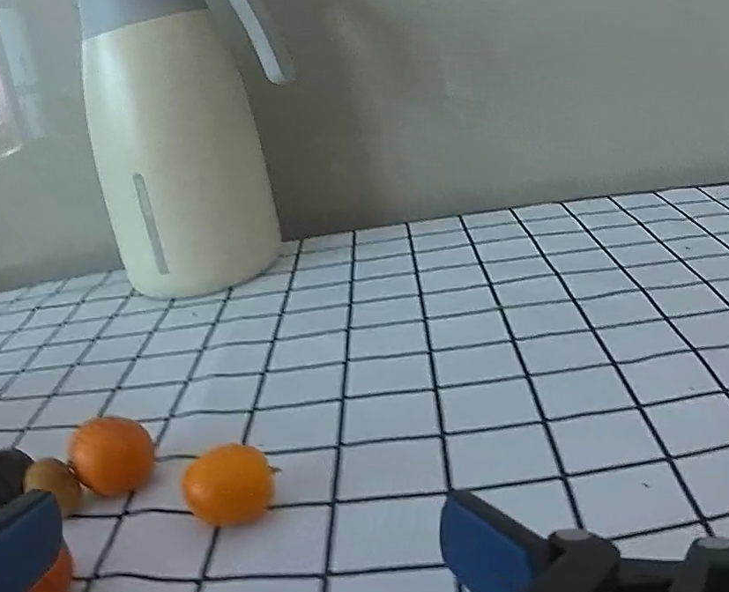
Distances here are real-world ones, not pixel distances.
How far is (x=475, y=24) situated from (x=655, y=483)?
44.1 cm

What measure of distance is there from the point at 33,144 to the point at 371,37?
0.35 m

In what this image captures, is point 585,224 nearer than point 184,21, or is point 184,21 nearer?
point 184,21

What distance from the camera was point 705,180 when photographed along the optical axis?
588 millimetres

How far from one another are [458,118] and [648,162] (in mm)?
192

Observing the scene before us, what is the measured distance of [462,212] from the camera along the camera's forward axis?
0.61 m

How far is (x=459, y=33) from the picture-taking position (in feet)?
1.80

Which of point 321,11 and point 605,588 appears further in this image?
point 321,11

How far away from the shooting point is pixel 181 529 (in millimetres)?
251

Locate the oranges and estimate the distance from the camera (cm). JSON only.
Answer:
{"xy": [226, 484], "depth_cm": 23.8}

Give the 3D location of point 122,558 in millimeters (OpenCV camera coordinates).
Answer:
(-96, 106, 237)

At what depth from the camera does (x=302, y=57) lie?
0.56 metres

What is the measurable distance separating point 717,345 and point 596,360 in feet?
0.24

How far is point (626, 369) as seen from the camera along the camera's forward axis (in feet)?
1.03

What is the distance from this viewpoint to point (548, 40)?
54.8 cm

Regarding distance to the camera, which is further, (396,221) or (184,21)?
(396,221)

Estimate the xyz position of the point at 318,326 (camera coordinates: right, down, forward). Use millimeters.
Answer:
(-29, 19, 418)

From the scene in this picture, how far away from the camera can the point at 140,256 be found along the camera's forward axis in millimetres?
489
